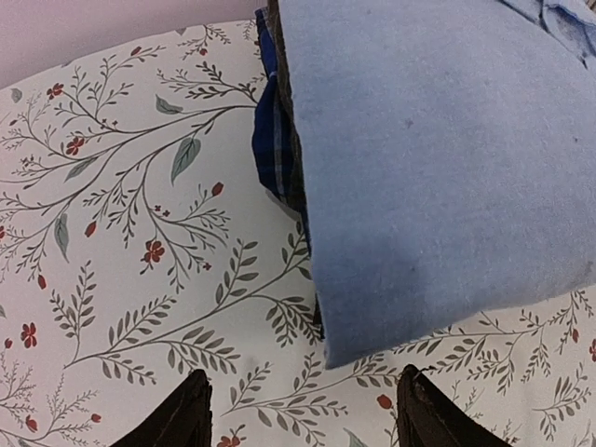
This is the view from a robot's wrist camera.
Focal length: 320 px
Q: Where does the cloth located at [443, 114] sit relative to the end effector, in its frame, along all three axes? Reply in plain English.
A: Looks like 3.8 centimetres to the right, 8.1 centimetres up and 2.1 centimetres forward.
